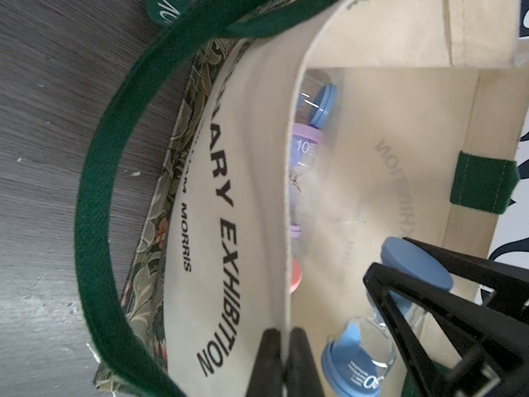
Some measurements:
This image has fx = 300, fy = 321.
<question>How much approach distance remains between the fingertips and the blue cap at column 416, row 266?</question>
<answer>around 73 mm</answer>
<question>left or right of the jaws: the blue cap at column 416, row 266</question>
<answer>right</answer>
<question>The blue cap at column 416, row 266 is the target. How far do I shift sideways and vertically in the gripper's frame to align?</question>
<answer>right 83 mm, then down 33 mm</answer>
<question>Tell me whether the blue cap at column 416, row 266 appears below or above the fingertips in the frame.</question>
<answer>above</answer>
